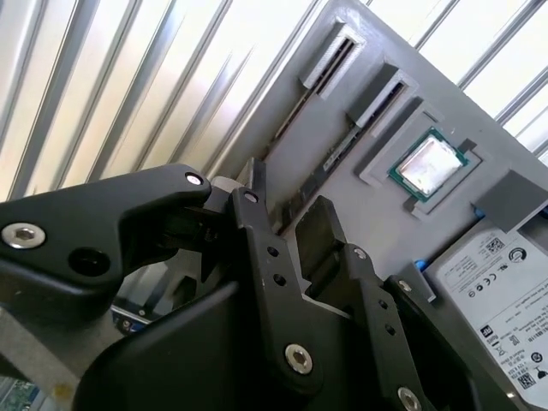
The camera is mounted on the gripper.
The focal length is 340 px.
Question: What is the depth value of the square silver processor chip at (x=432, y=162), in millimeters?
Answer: 207 mm

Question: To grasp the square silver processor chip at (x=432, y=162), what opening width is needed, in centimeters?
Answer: 3.2 cm

